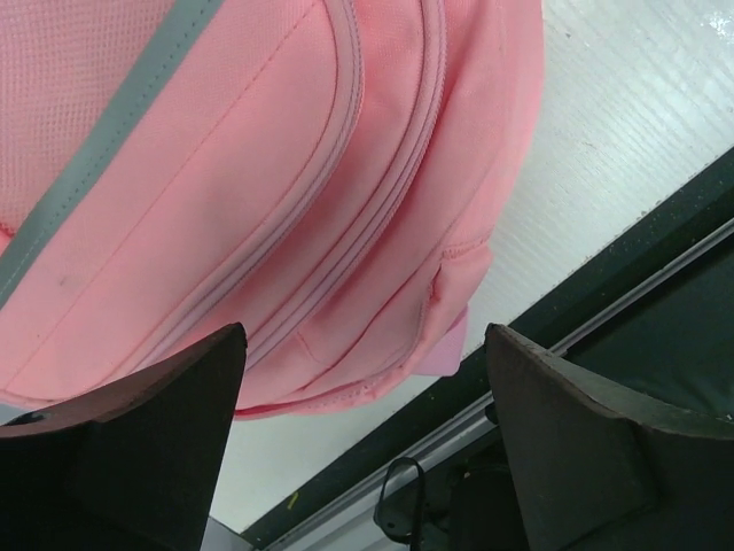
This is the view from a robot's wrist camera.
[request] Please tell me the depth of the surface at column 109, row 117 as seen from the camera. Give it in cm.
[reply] That's 13.2 centimetres.
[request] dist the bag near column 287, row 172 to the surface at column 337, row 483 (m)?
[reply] I'd say 0.291 metres.
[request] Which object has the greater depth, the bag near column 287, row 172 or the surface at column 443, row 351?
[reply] The surface at column 443, row 351, it's more distant.
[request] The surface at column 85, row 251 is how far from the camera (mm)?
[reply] About 156 millimetres.
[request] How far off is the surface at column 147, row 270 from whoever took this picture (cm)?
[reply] It's roughly 15.7 centimetres from the lens.
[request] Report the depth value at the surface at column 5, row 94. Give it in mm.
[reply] Looks like 133 millimetres.
